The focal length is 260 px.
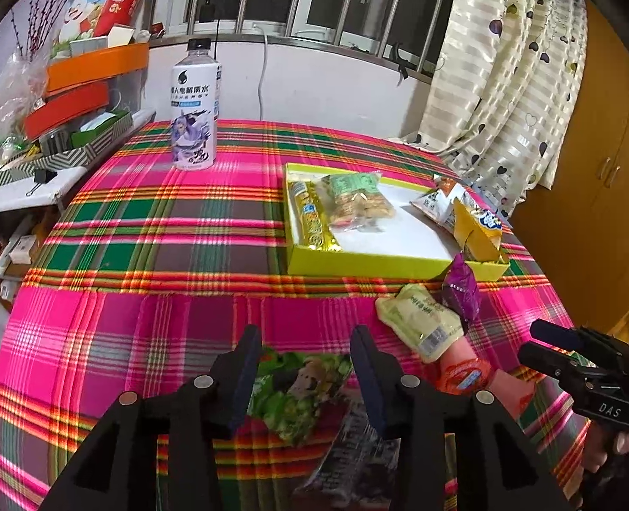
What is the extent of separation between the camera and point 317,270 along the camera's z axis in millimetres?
223

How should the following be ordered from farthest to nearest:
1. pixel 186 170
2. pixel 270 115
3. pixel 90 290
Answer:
pixel 270 115, pixel 186 170, pixel 90 290

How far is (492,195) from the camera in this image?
886mm

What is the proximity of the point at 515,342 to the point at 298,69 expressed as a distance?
0.787 meters

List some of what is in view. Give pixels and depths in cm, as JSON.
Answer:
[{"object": "green crinkly foil snack packet", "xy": [301, 388], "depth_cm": 12.7}, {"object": "plaid tablecloth", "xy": [157, 253], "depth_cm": 20.7}, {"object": "yellow-green shallow cardboard tray", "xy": [373, 263], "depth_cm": 22.5}]

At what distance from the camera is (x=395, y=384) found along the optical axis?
76 millimetres

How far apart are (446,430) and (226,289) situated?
179 millimetres

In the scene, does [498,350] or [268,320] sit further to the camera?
[498,350]

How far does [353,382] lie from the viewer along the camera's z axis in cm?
16.6

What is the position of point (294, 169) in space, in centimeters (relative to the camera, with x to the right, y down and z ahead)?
(-2.4, -10.6, 30.8)

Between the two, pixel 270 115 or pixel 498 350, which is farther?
pixel 270 115

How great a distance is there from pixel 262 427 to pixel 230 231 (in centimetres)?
18.1

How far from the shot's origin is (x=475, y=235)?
256mm

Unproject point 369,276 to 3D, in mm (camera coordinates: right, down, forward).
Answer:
(52, 19, 238)

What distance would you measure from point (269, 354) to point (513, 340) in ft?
0.891

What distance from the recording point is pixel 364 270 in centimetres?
23.0

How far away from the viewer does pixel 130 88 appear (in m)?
0.453

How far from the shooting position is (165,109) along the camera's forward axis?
60.0cm
